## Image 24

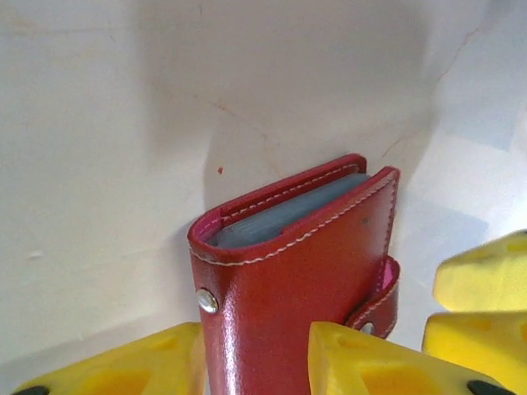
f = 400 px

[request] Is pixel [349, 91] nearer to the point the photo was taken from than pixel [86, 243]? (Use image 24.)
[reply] no
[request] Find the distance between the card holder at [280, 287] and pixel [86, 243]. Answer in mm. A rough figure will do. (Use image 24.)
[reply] 46 mm
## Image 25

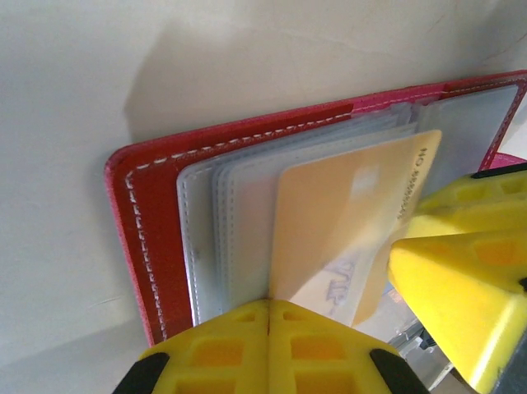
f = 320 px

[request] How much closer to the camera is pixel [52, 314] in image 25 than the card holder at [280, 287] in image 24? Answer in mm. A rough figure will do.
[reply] 33 mm
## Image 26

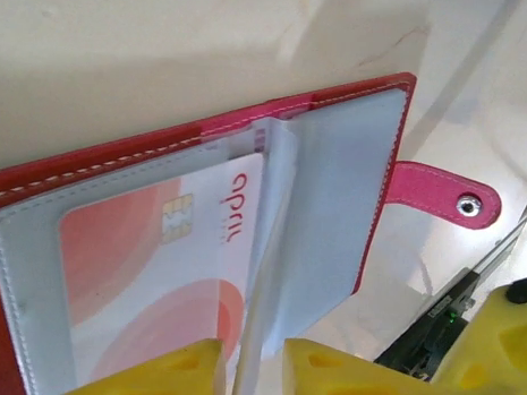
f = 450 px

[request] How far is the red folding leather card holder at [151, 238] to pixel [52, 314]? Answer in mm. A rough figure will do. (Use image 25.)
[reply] 27 mm
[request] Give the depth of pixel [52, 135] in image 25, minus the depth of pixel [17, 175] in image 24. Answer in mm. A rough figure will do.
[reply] -23 mm
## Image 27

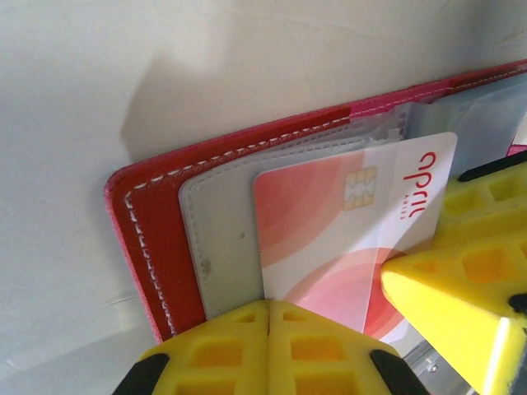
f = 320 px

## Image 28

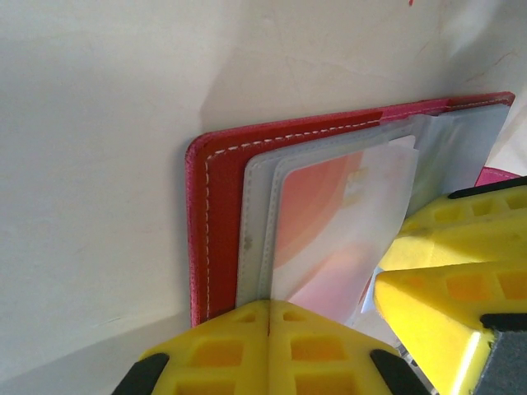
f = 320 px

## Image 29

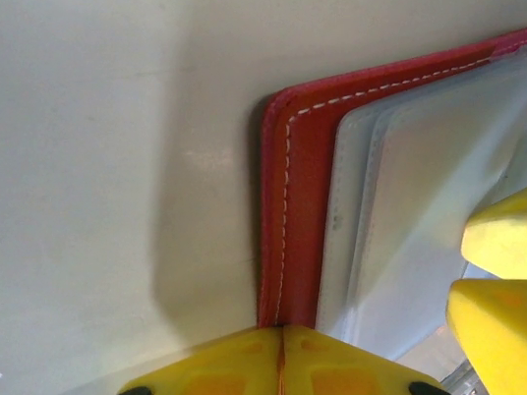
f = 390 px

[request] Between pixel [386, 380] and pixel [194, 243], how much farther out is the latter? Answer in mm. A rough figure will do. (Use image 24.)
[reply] 21 mm
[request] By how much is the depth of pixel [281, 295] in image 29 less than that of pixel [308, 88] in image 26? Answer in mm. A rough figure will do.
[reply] 46 mm
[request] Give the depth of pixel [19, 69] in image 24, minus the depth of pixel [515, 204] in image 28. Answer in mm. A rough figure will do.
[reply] -51 mm
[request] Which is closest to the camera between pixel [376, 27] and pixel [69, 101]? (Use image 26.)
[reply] pixel [69, 101]
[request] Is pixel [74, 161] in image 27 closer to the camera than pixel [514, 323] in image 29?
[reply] yes
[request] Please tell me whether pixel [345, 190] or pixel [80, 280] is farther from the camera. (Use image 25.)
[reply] pixel [345, 190]
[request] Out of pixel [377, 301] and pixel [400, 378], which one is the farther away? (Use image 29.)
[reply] pixel [377, 301]
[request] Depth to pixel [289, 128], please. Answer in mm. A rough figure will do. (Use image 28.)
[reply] 71 mm
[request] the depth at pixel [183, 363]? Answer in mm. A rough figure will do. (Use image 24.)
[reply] 71 mm
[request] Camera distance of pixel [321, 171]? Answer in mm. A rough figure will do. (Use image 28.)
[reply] 81 mm
